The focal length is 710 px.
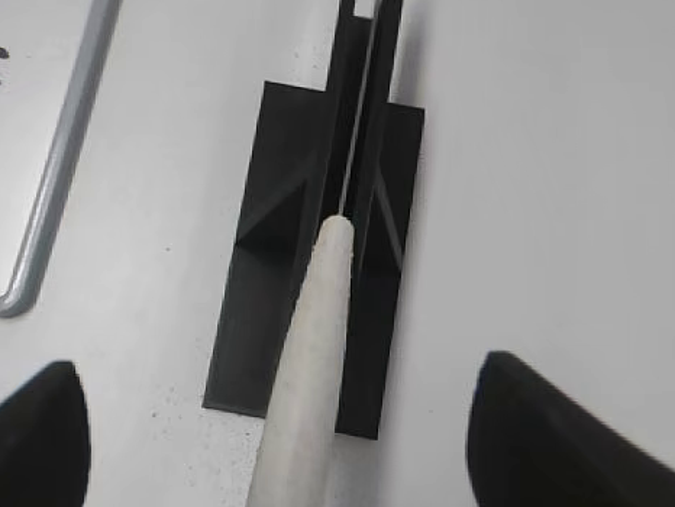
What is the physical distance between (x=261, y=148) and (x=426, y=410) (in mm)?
144

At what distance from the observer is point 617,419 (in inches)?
13.01

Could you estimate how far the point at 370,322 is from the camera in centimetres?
32.4

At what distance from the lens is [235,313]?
0.321 metres

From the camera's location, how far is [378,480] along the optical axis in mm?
316

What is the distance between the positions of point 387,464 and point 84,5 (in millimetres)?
260

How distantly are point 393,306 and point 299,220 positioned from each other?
7.8cm

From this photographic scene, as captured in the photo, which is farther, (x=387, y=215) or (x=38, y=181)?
(x=38, y=181)

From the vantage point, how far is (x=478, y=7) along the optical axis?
1.197 feet

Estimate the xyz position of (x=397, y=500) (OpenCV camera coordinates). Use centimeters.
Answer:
(2.6, 10.9, 31.5)

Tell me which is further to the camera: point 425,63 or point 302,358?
point 425,63

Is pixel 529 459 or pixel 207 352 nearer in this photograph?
pixel 529 459

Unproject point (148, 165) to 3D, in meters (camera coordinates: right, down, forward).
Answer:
(-0.090, -0.042, 0.335)

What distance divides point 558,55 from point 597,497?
31.9 centimetres

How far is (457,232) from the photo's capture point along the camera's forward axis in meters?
0.341

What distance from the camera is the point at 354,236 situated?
0.677ft

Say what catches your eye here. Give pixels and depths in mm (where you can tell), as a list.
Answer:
- black holder [273, 317]
- handle [303, 420]: 177 mm

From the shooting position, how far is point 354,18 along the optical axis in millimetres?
227
